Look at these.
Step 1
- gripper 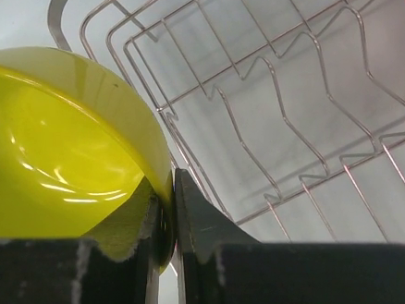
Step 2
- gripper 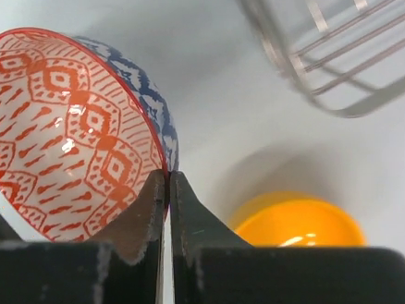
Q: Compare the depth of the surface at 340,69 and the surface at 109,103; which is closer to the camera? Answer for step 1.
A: the surface at 109,103
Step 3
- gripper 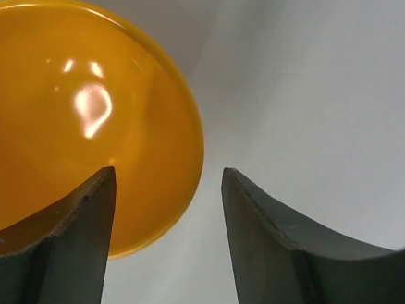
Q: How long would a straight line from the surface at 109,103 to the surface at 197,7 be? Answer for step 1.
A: 8.8 inches
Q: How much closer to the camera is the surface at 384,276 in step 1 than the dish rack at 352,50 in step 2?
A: 9.9 inches
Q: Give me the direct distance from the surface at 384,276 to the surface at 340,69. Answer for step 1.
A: 11.2 inches
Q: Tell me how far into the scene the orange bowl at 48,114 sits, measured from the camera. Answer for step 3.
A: 7.0 inches
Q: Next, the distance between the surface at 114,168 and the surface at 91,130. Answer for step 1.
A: 0.9 inches
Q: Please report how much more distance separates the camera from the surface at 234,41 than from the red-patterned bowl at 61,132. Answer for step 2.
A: 3.2 inches
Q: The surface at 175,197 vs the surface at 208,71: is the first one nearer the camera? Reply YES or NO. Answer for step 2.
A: YES
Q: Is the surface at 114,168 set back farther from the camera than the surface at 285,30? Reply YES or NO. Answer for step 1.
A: NO
